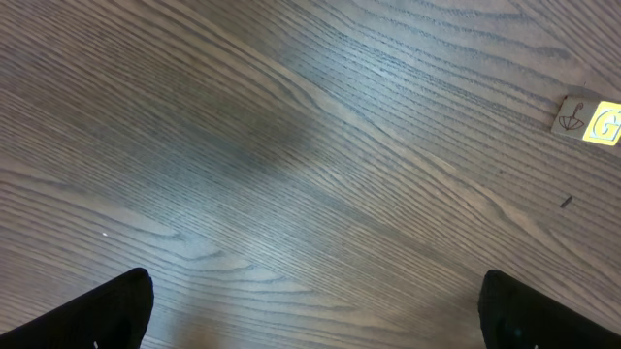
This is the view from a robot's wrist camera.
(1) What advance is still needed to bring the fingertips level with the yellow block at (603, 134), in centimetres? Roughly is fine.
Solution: Close to 15 centimetres.
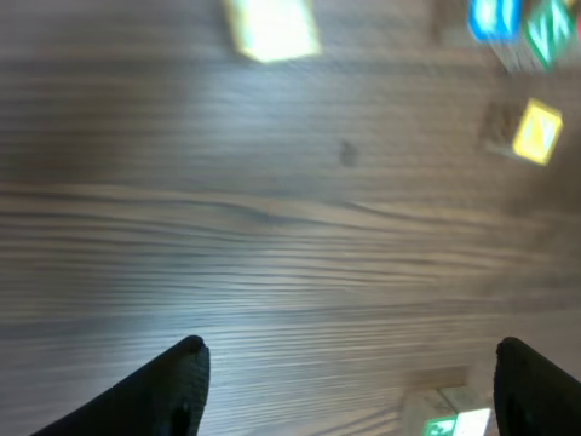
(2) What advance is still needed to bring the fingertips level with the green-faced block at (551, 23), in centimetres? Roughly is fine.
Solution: Close to 17 centimetres.
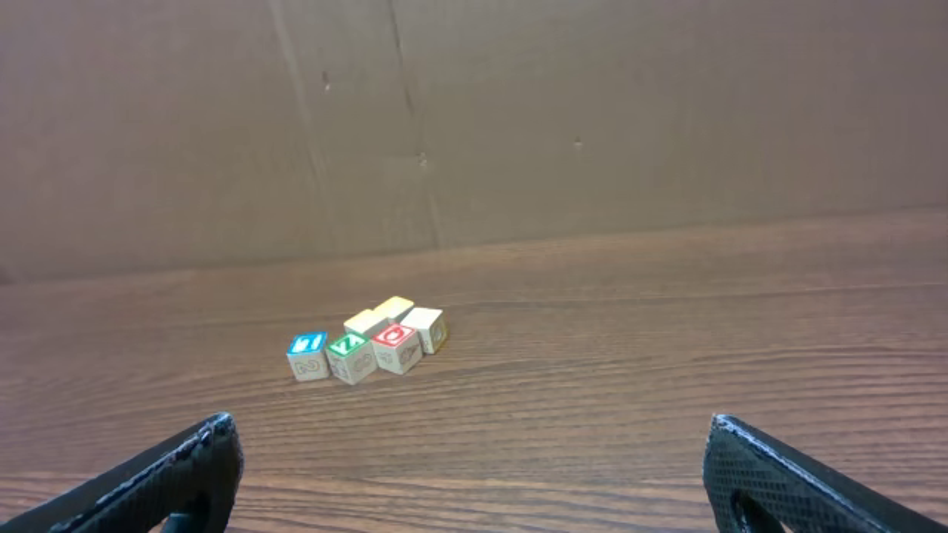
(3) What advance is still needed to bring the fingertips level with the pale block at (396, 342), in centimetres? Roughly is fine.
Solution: Close to 27 centimetres.
